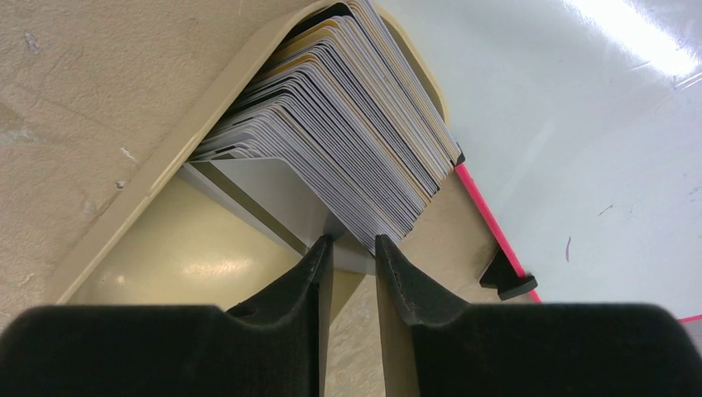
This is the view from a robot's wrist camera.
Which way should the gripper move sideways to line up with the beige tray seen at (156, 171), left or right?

Left.

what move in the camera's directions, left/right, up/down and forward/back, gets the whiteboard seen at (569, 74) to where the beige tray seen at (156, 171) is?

Left by 7.0 inches, then down by 2.0 inches, then back by 1.8 inches.

